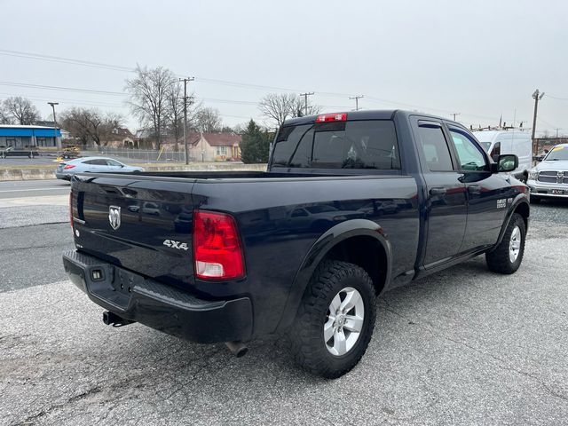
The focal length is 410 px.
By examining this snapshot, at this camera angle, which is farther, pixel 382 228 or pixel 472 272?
pixel 472 272

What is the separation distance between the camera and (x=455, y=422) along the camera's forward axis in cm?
236

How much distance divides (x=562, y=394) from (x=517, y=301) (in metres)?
1.78

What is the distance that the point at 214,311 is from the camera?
6.98 feet

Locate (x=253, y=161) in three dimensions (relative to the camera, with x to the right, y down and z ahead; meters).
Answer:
(-3.69, -6.15, 49.22)

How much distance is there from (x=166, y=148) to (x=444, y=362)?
7765 cm

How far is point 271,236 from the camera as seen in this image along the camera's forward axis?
2273 mm

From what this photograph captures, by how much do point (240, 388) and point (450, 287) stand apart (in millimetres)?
2992

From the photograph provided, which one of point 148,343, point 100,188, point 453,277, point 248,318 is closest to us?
point 248,318

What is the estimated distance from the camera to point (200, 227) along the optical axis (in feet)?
6.97

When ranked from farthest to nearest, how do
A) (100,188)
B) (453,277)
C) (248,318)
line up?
(453,277), (100,188), (248,318)

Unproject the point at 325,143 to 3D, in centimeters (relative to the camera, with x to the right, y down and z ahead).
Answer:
(40, -68, 397)

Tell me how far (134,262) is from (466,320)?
2.98 metres

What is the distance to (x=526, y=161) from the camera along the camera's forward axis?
15.6 m

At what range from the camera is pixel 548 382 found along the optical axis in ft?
9.11

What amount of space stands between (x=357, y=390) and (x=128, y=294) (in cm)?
160

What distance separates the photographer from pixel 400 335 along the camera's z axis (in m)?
3.47

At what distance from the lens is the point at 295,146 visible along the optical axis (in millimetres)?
4250

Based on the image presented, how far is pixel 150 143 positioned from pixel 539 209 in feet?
251

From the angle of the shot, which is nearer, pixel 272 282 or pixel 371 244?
pixel 272 282

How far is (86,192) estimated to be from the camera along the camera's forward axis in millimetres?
2926

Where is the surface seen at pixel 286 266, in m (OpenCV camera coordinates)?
(0.01, 0.31, 2.37)

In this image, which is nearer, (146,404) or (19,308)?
(146,404)
